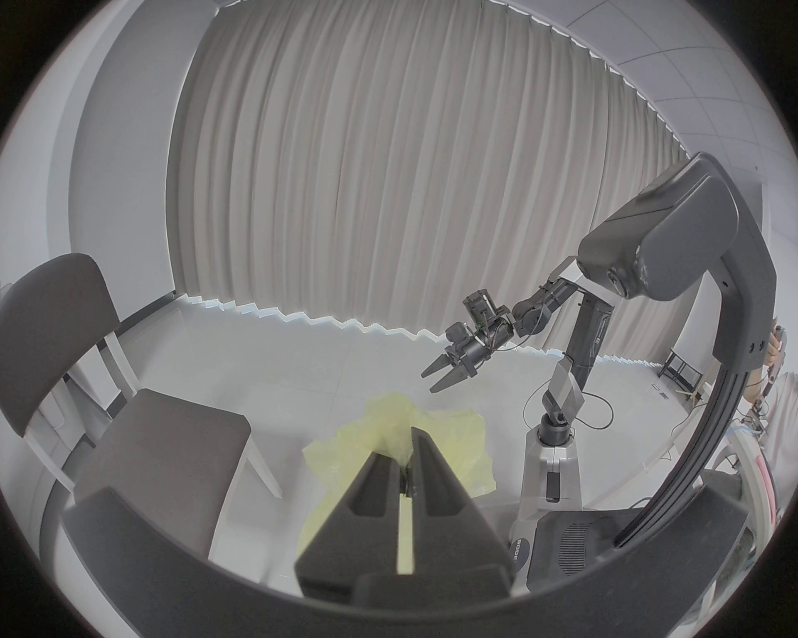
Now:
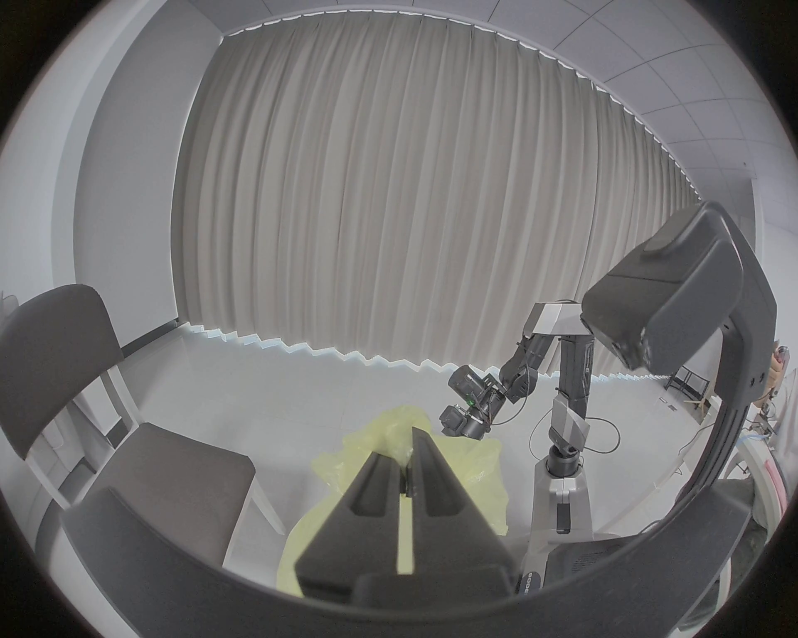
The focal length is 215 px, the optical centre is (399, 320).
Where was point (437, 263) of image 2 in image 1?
[437, 231]
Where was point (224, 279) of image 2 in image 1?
[220, 248]
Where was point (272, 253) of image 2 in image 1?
[268, 220]
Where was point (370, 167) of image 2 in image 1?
[371, 132]
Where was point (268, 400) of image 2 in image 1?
[266, 367]
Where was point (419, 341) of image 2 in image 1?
[416, 310]
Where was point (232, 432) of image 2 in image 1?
[231, 399]
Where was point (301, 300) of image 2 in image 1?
[298, 267]
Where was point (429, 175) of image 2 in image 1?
[431, 141]
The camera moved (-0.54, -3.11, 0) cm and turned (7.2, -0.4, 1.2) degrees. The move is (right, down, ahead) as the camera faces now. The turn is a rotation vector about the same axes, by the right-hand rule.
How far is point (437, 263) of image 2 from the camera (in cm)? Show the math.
In image 1: (437, 231)
Lens distortion: small
With the camera's turn undone = (437, 231) rotated by (-7.2, 0.4, -1.2) degrees = (435, 260)
Shift in y = 260 − 263 = -3 px, too small to triangulate
Depth ≈ 136.3 cm
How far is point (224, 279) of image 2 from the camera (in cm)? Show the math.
In image 1: (220, 248)
Lens distortion: too large to triangulate
Depth ≈ 136.8 cm
